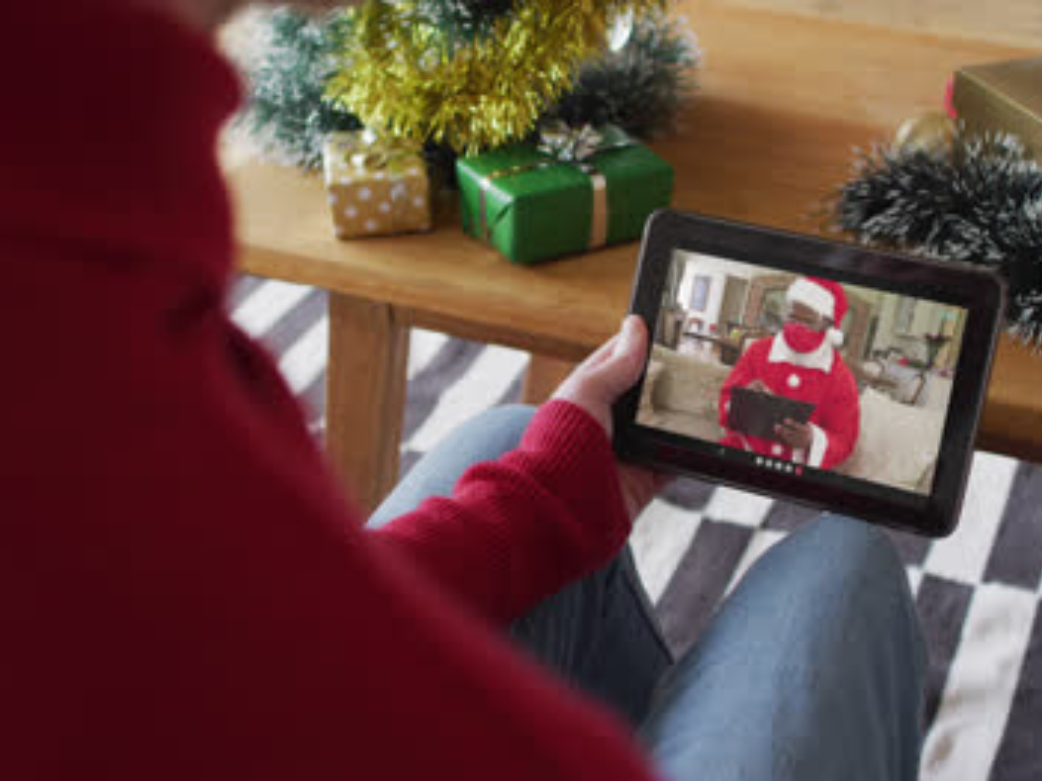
The real-world distance between the green gift box at (562, 191) and the tablet at (811, 369) is approximately 0.2 meters.
Of point (126, 503) and the tablet at (811, 369), the camera is farther from the tablet at (811, 369).
Checking point (378, 660) against the green gift box at (562, 191), the farther from the camera turns out to be the green gift box at (562, 191).
Relative to the camera, point (847, 111) sits at a depth of 1.5 meters.
